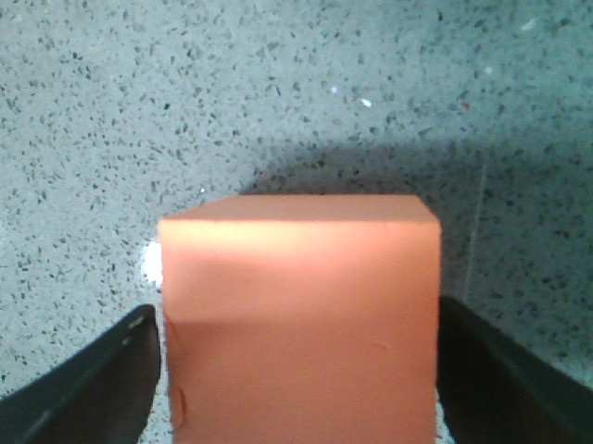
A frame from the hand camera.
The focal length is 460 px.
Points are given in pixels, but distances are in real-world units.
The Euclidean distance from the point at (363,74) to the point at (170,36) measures 7 centimetres.
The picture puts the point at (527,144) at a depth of 14 centimetres.
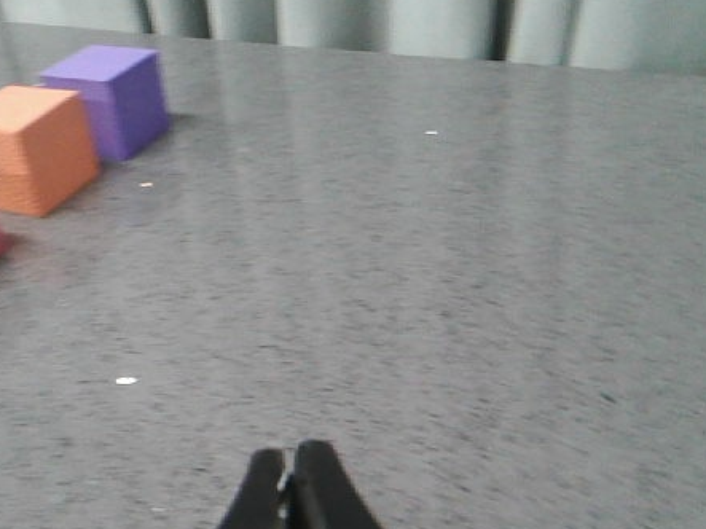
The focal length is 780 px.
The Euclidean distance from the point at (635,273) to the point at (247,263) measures 20 centimetres.
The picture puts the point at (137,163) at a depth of 54 centimetres.
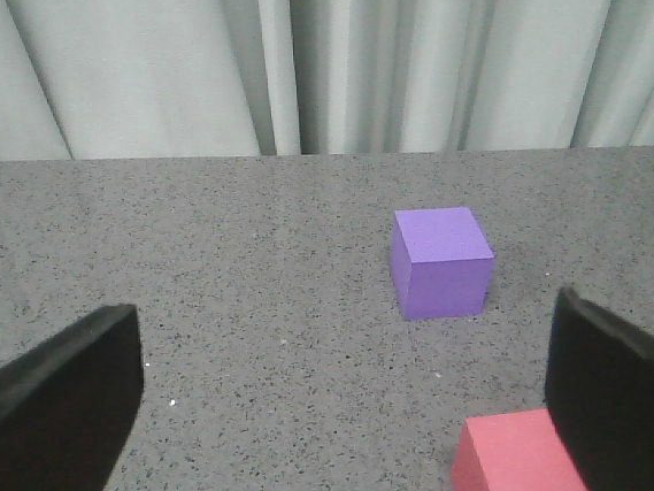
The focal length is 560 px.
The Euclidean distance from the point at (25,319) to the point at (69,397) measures 41 centimetres.
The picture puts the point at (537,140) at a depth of 62 centimetres.
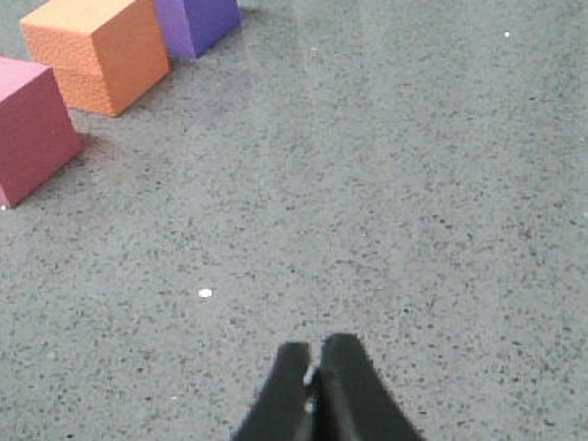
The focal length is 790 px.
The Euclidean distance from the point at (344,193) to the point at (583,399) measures 17 centimetres.
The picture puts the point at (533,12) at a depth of 55 centimetres.
